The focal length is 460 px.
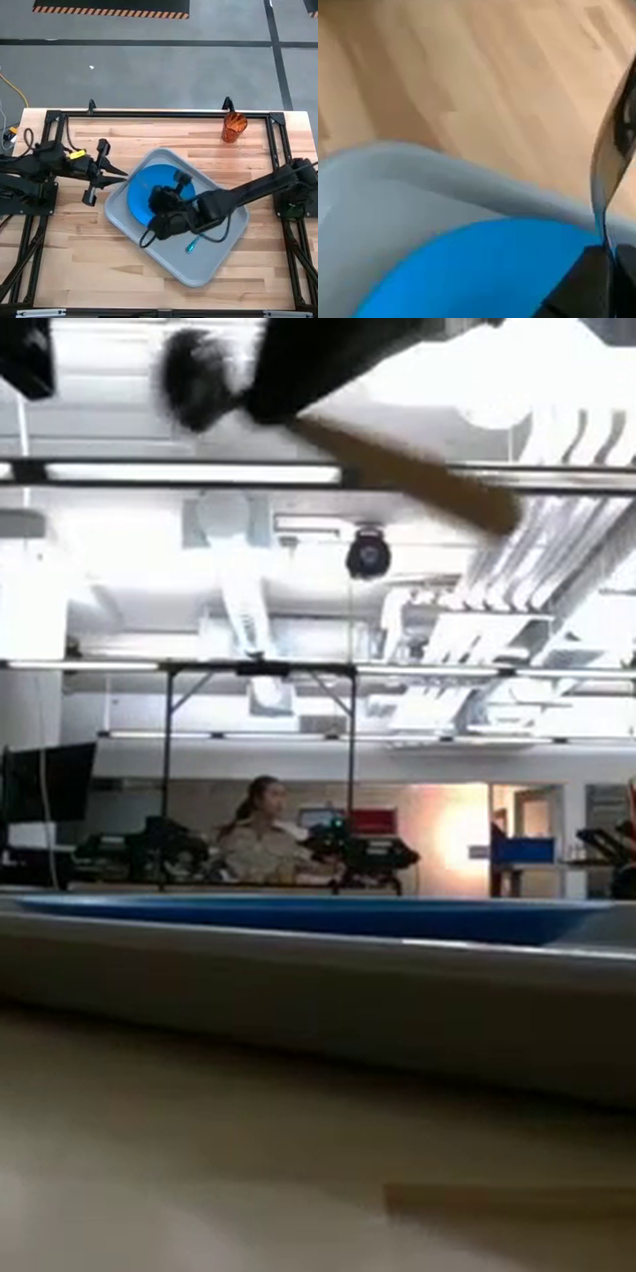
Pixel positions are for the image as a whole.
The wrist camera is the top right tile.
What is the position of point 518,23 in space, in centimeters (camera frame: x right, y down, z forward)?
(4.4, -14.1, 48.8)

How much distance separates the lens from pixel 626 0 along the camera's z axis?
56.7 centimetres

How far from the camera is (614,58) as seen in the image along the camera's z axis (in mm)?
496

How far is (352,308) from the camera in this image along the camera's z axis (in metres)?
0.294

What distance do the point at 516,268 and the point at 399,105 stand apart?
0.164m

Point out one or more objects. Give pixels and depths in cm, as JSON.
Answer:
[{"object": "plate", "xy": [462, 290], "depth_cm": 30.5}]

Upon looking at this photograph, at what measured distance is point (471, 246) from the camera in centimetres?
31.6

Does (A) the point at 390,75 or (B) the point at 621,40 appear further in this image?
(B) the point at 621,40

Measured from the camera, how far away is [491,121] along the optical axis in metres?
0.405

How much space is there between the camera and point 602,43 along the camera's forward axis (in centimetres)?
50.6

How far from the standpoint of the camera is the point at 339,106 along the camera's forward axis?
0.377 m

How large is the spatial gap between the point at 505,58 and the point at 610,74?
0.117 meters

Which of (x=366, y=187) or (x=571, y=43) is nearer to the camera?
(x=366, y=187)

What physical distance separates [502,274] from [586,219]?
80 mm

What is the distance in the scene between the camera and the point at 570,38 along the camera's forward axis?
0.496 metres

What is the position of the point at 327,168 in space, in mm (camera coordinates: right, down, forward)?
(-94, 7, 323)

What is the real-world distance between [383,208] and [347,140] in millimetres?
62

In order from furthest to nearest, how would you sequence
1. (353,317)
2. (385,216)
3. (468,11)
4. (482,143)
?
1. (468,11)
2. (482,143)
3. (385,216)
4. (353,317)
